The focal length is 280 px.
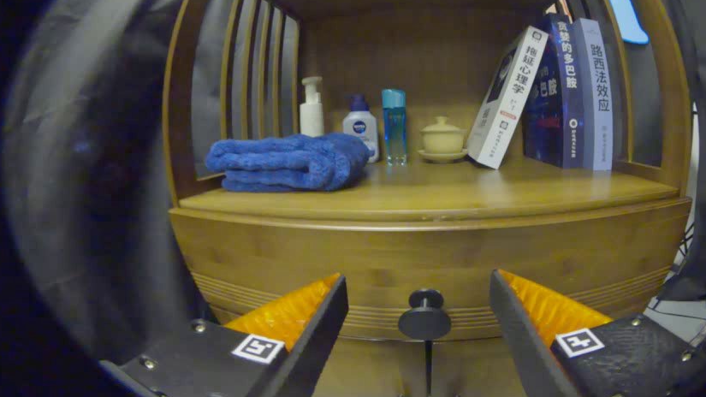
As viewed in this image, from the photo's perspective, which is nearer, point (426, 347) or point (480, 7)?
point (426, 347)

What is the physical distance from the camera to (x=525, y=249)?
0.589 ft

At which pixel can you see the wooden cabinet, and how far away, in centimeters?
(251, 263), 25.0 centimeters

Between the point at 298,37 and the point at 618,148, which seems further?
the point at 298,37

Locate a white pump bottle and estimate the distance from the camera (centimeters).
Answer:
(311, 107), 48.4 centimeters

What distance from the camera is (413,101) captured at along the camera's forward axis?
1.674 feet

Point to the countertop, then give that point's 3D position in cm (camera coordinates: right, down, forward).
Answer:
[430, 195], at (7.0, -0.3, 24.8)

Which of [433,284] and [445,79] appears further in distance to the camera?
[445,79]

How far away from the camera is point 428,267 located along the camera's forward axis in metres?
0.20

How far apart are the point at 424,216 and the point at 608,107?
1.021 ft

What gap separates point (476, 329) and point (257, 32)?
1.782 feet

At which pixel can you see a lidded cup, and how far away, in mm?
[442, 137], 407 mm

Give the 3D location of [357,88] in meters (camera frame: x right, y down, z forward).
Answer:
(0.000, -0.254, 0.532)

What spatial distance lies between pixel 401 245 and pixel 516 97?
28.5 centimetres

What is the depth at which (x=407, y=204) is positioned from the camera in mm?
226

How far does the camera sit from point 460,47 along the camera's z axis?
0.45 metres

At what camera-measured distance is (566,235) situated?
167 millimetres

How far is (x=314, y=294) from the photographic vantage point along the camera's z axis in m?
0.13

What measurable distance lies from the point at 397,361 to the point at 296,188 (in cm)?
23.0

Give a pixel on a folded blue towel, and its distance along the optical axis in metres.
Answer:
(288,162), 0.281 metres

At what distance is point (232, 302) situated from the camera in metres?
0.28

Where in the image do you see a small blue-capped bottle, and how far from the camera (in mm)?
(361, 126), 474 mm

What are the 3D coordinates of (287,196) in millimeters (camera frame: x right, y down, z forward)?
(-68, -1, 286)
